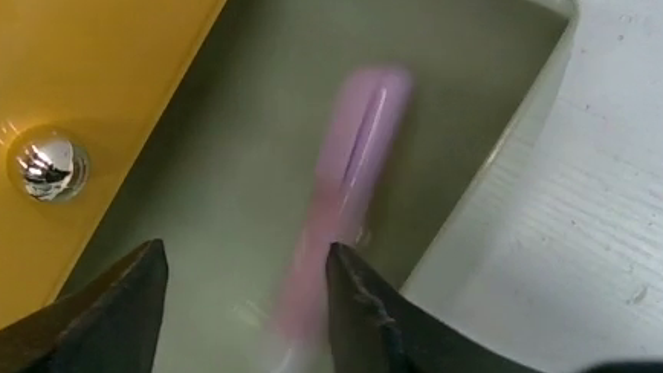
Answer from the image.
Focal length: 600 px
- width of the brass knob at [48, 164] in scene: 2.1 cm
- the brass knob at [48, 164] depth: 16.5 cm
